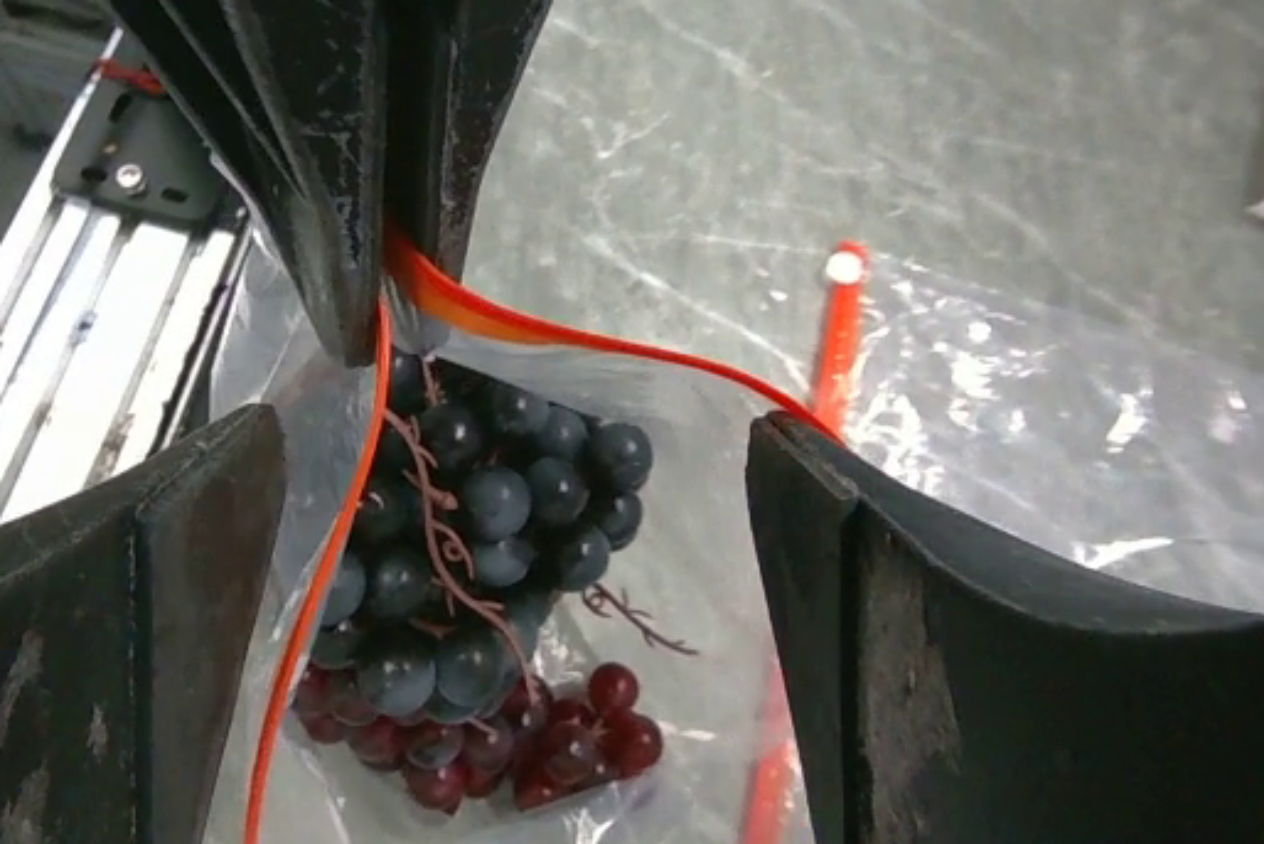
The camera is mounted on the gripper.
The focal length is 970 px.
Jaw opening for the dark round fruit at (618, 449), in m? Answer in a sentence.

A grasp on the dark round fruit at (618, 449) requires a jaw opening of about 0.019 m.

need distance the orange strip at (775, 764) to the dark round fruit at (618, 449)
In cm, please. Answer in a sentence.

As the crow flies, the orange strip at (775, 764) to the dark round fruit at (618, 449) is 18.1 cm.

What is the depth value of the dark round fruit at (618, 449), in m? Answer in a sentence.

The distance from the camera to the dark round fruit at (618, 449) is 0.262 m.

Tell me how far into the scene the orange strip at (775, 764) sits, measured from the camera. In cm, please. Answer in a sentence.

The distance from the camera to the orange strip at (775, 764) is 36.3 cm.

